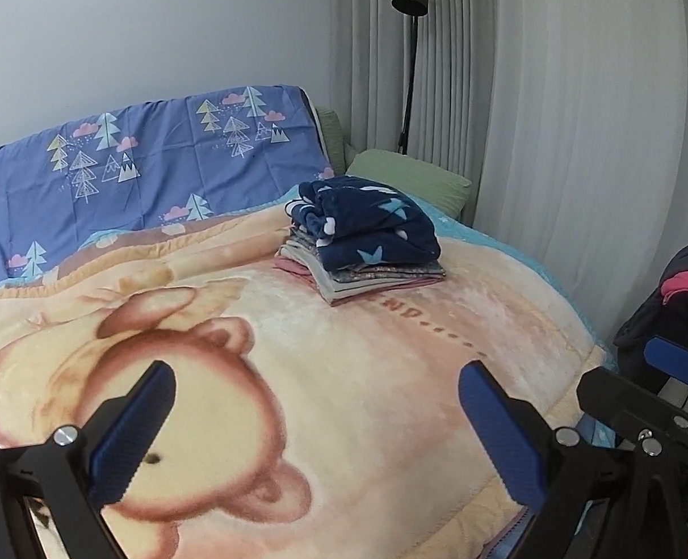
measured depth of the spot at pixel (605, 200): 0.793 m
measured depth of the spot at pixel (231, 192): 1.164 m
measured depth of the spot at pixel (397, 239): 0.569 m
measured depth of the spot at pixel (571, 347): 0.489 m
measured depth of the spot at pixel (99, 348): 0.432 m
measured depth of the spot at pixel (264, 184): 1.220 m
